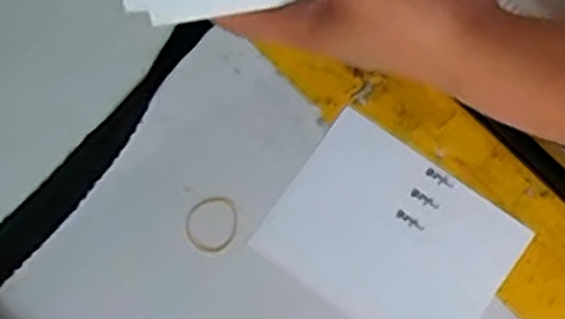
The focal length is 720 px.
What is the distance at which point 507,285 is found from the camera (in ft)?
1.647

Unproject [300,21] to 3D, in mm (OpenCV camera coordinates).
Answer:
(9, -66, 346)

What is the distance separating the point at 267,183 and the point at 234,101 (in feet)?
0.226

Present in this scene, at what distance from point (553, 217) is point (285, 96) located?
21.4 centimetres

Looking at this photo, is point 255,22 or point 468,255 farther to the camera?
point 468,255

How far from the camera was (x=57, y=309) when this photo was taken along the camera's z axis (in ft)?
1.716

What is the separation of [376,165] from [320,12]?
20.9 cm

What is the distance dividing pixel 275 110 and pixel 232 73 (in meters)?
0.044

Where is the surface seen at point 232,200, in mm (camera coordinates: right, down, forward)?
(-37, 31, 534)

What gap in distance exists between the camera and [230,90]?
55.1 centimetres

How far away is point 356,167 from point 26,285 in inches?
10.05

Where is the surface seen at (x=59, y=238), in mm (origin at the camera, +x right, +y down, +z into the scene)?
(-164, 58, 539)

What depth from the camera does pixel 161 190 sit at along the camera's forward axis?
0.538 meters

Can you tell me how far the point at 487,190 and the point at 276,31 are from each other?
0.235 meters

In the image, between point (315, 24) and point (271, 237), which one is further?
point (271, 237)

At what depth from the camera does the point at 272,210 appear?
531mm

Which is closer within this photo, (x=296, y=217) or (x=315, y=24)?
(x=315, y=24)

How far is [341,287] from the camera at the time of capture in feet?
1.682

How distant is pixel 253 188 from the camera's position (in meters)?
0.536

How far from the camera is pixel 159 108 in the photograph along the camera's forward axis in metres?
0.550

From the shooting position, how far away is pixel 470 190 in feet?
1.690
